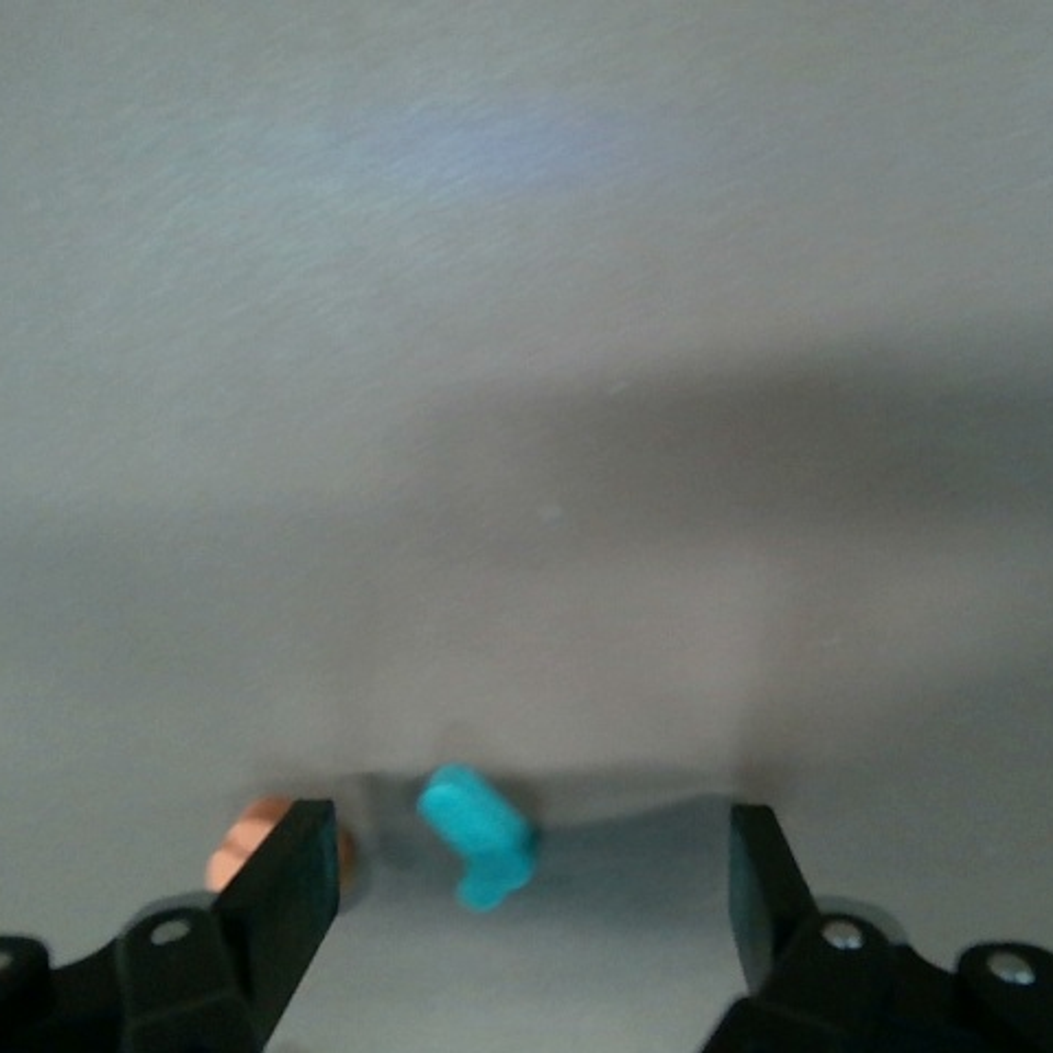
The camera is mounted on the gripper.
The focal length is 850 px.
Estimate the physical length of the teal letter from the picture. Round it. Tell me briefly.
The real-world length of the teal letter comes to approximately 1 in.
